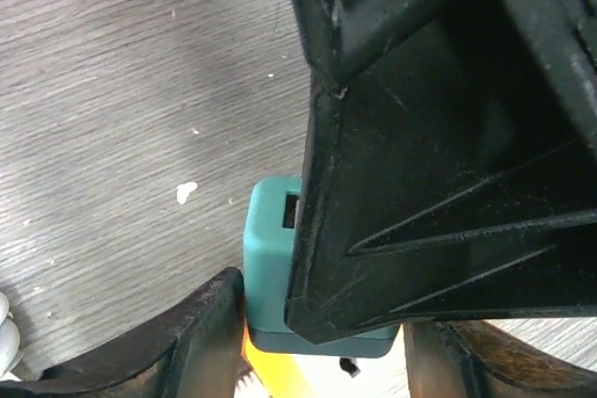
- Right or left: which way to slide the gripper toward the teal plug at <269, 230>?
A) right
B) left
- B
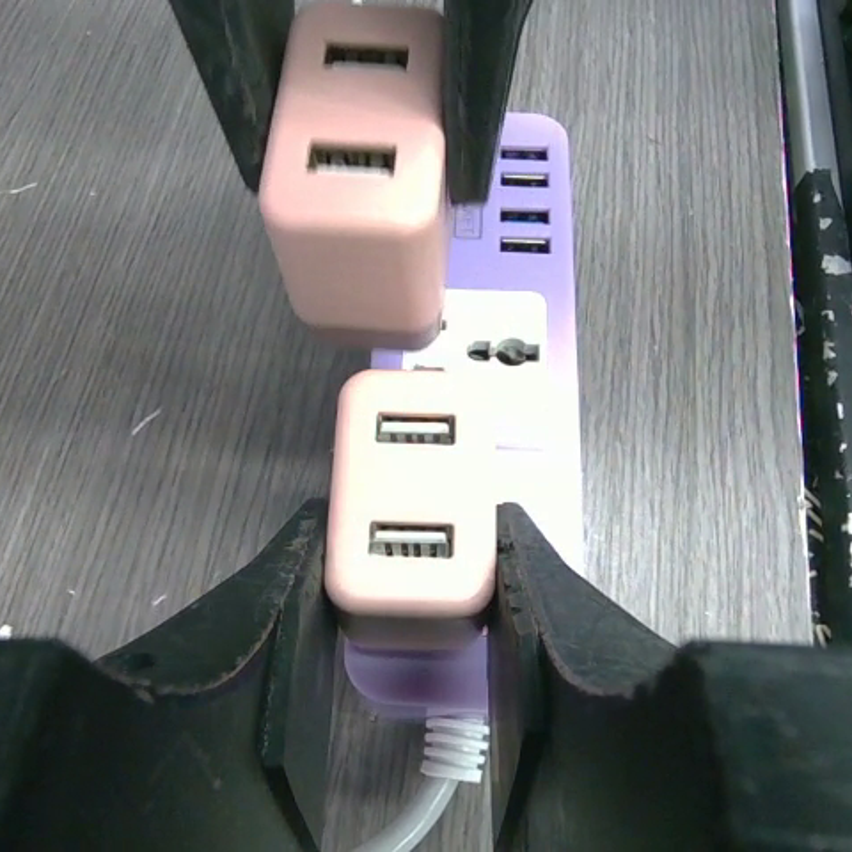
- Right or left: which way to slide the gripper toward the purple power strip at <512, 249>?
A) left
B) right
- B
